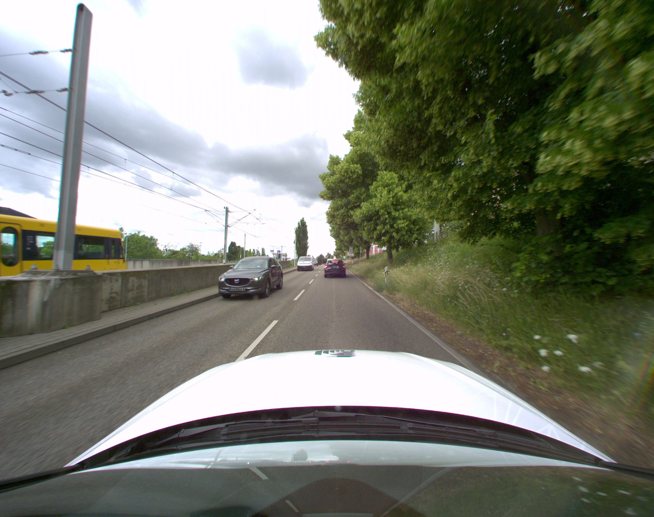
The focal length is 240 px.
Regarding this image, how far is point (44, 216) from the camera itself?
1068 cm

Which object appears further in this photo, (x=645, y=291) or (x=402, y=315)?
(x=402, y=315)

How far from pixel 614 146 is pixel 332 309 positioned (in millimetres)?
6185

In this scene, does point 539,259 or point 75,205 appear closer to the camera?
point 539,259

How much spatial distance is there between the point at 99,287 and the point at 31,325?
1.31 m

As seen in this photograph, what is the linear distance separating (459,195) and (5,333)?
8642 millimetres

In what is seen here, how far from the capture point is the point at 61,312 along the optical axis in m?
4.96

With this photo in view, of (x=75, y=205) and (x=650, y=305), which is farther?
(x=75, y=205)

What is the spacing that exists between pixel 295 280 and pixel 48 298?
42.8 ft

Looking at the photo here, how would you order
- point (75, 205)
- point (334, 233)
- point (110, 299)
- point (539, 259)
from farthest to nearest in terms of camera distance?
1. point (334, 233)
2. point (110, 299)
3. point (75, 205)
4. point (539, 259)

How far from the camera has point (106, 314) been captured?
615 cm

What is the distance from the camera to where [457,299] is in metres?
5.91

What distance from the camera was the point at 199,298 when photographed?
9.04 meters

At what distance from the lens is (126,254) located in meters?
14.8

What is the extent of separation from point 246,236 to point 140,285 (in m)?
53.3

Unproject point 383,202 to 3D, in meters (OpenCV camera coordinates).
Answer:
(3.11, -3.23, 14.67)

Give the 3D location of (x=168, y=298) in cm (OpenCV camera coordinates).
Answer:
(-587, 145, 879)

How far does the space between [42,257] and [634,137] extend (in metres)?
17.0

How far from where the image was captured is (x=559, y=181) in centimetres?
283

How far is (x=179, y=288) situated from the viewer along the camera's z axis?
31.5ft

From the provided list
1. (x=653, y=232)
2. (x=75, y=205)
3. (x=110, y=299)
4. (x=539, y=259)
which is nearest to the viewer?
(x=653, y=232)

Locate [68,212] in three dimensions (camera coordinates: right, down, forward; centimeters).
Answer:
(-582, -98, 541)

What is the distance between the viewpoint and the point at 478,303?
543 cm
